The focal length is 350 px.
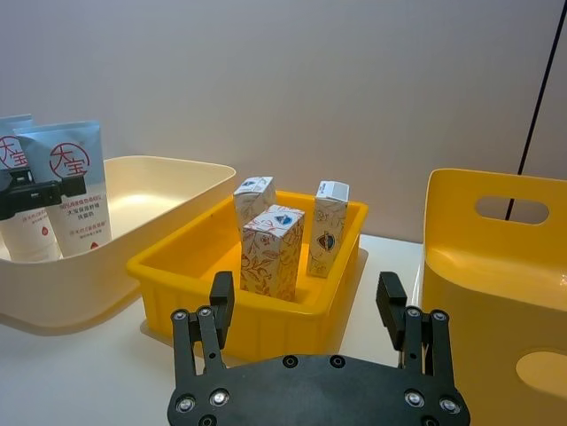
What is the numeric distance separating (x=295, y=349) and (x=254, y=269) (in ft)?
0.252

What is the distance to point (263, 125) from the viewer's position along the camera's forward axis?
53.3cm

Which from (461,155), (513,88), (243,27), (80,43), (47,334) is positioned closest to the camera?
(47,334)

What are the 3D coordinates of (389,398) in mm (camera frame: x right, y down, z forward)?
(32, 57, 105)

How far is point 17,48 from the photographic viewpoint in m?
0.666

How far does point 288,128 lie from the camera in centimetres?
52.0

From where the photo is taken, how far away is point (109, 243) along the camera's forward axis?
1.044 ft

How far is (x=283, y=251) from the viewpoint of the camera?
300mm

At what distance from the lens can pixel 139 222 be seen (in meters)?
0.556

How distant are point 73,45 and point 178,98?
0.756ft

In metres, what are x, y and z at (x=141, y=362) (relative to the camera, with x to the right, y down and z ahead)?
(-0.121, 0.125, 0.290)

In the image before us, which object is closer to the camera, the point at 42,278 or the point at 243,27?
the point at 42,278

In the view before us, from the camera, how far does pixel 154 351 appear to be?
0.303 m

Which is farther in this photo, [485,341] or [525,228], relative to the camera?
[525,228]

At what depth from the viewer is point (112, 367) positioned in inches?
11.23

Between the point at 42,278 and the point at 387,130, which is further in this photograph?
the point at 387,130

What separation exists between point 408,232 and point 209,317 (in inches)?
16.64

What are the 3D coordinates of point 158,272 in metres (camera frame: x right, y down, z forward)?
(-0.104, 0.049, 0.285)

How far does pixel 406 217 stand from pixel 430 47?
224 mm

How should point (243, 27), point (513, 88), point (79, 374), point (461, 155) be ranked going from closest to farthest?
point (79, 374)
point (513, 88)
point (461, 155)
point (243, 27)

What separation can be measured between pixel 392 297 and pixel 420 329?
0.018 m

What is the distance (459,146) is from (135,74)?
520 millimetres

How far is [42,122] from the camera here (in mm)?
721
